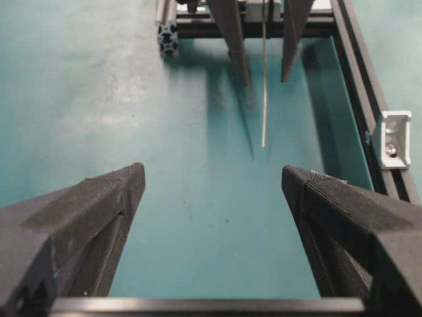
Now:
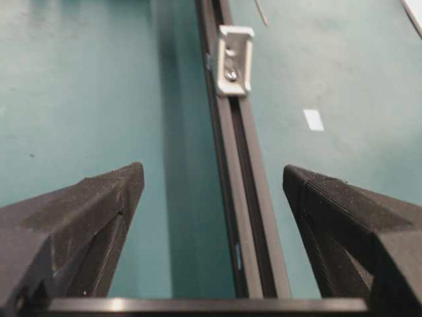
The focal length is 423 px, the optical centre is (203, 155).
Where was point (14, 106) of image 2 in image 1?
[208, 180]
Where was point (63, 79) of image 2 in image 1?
[241, 156]
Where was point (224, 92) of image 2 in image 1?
[387, 166]
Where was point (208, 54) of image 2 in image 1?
[367, 131]
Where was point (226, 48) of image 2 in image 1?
[386, 127]
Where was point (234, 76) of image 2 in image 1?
[395, 152]
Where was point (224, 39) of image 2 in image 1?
[384, 121]
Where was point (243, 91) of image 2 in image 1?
[404, 164]
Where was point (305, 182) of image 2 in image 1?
on the gripper
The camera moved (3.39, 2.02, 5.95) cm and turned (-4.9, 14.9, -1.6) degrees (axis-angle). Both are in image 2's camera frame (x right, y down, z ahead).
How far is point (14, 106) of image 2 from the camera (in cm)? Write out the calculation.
Same point in image 1: (208, 180)
Lens distortion: small
Corrected for the turn = (208, 180) rotated by (4.9, -14.9, 1.6) degrees = (96, 142)
Disparity in x = 96 − 14 = 82 px
Pixels from centre = 96 − 203 = -107 px
Depth = (focal length × move right − pixels from centre × move ahead) ÷ disparity = (423 × 3.39 − (-107) × 5.95) ÷ 82 = (1433.97 − (-636.65)) ÷ 82 = 2070.62 ÷ 82 = 25.3 cm
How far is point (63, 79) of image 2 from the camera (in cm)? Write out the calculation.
Same point in image 1: (241, 156)
Lens distortion: small
Corrected for the turn = (241, 156) rotated by (4.9, -14.9, 1.6) degrees = (131, 119)
Disparity in x = 131 − 63 = 68 px
Pixels from centre = 131 − 203 = -72 px
Depth = (focal length × move right − pixels from centre × move ahead) ÷ disparity = (423 × 3.39 − (-72) × 5.95) ÷ 68 = (1433.97 − (-428.4)) ÷ 68 = 1862.37 ÷ 68 = 27.4 cm
